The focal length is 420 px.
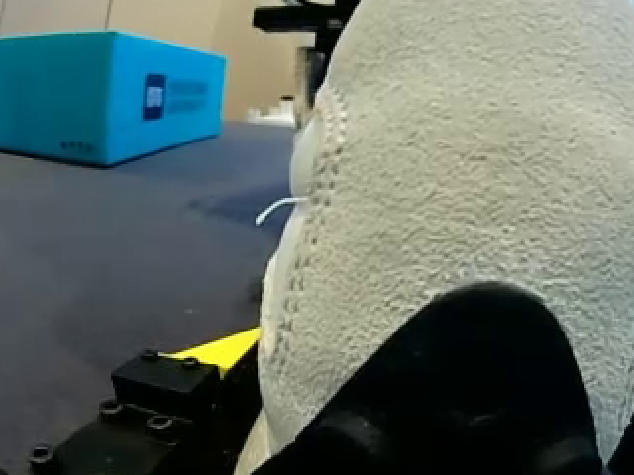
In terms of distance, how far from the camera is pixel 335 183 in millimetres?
62

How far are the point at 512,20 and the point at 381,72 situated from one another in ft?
0.073

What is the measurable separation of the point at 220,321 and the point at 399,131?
0.141 meters

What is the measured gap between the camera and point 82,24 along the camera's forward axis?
1878 mm

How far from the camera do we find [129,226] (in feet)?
0.872

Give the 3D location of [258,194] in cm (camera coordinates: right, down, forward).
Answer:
(-5.4, -3.7, 37.8)

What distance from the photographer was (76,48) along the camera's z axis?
14.27 inches

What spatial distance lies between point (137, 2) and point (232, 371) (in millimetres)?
2659

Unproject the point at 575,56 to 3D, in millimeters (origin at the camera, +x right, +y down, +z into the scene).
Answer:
(38, -27, 50)

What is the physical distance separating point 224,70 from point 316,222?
714mm

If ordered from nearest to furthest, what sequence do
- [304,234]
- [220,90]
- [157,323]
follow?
[304,234], [157,323], [220,90]

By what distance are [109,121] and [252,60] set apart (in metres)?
2.211

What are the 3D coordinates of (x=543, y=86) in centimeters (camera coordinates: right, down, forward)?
(3.2, -2.2, 5.1)

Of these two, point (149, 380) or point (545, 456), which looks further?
point (149, 380)

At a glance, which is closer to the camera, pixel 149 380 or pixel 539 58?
pixel 539 58

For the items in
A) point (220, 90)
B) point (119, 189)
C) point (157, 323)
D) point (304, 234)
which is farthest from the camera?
point (220, 90)

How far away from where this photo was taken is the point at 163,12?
220.0 centimetres

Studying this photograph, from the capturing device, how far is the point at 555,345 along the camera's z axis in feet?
0.157

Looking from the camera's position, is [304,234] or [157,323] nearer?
[304,234]

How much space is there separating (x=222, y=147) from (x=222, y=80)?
171 mm

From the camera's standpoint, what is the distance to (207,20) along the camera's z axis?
2.383 metres

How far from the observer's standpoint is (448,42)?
0.056 metres

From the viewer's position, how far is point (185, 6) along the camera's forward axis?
2.263 metres
